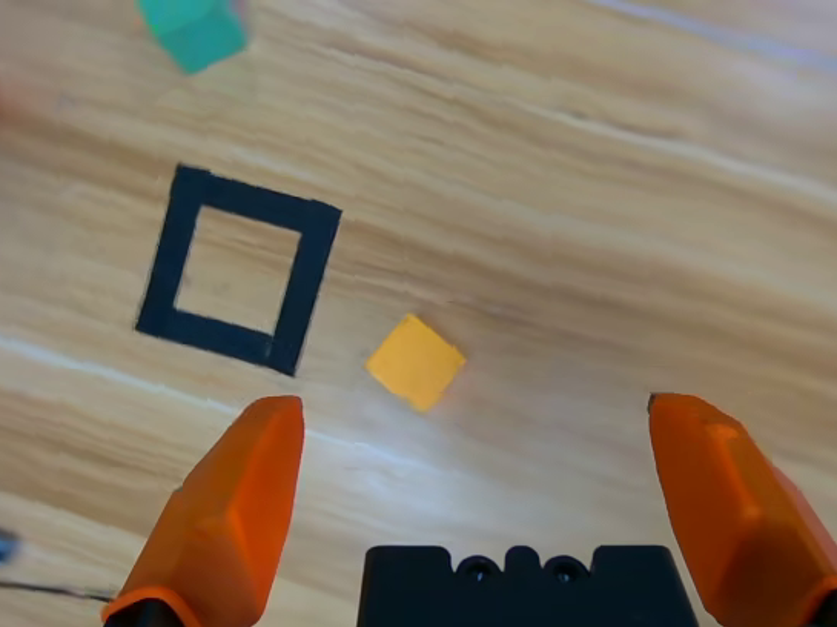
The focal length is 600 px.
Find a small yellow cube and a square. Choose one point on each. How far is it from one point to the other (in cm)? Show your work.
Small yellow cube: at (416, 364), depth ≈ 33.3 cm
Square: at (195, 188), depth ≈ 35.3 cm
Offset in the image plane ≈ 16.9 cm
Depth offset = 35.3 - 33.3 = 2.0 cm
Distance = √(offset in the image plane² + depth offset²) = √(16.9² + 2.0²) = 17.0 cm
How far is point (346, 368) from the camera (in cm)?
35.5
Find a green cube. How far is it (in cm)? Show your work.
Position in the image: (198, 31)
Edge pixels: (155, 36), (246, 36)
Size in the image = 246 - 155 = 91 px
True size ≈ 4.9 cm
Distance = focal length × true size / size in the image = 600 × 4.9 / 91 = 32.3 cm
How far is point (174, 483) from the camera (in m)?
0.362
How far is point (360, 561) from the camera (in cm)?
36.0
